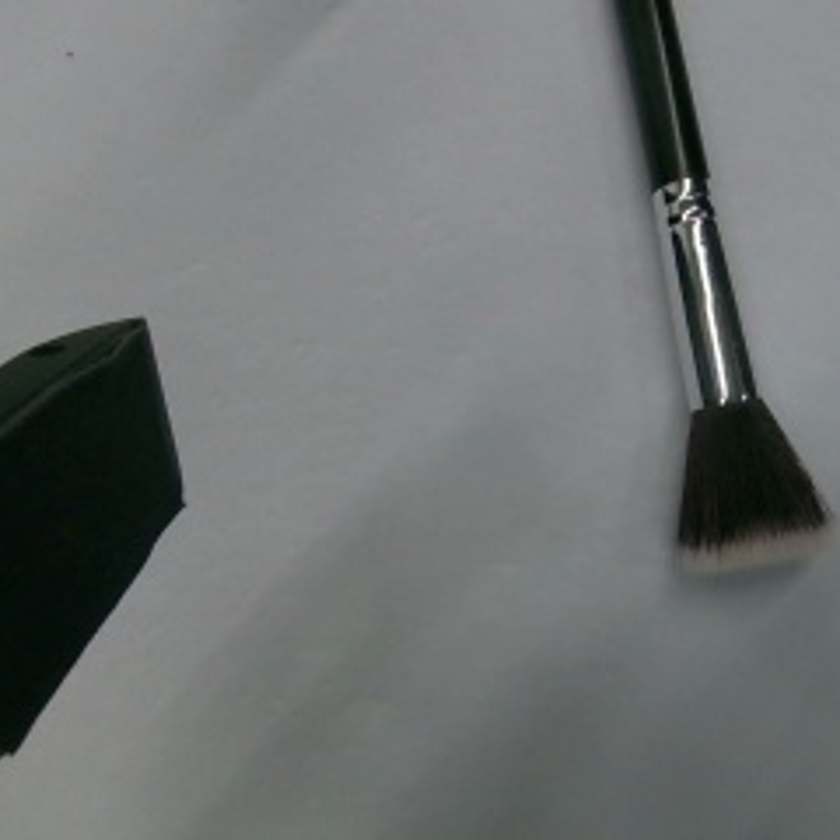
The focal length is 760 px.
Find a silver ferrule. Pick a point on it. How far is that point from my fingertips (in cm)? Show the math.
Where the fingertips would meet: at (541, 387), depth ≈ 10.8 cm
Silver ferrule: at (705, 313), depth ≈ 15.4 cm
Forward = object depth - fingertip depth = 15.4 - 10.8 = 4.6 cm
Right of the fingertips ≈ 3.5 cm
Down from the fingertips ≈ -1.7 cm
Distance = √(forward² + right² + down²) = √(4.6² + 3.5² + (-1.7)²) = 6.0 cm
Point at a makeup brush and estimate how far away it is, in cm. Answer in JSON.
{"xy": [750, 519], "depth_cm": 13.7}
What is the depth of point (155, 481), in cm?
8.3
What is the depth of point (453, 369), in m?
0.159
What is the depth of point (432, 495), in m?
0.156
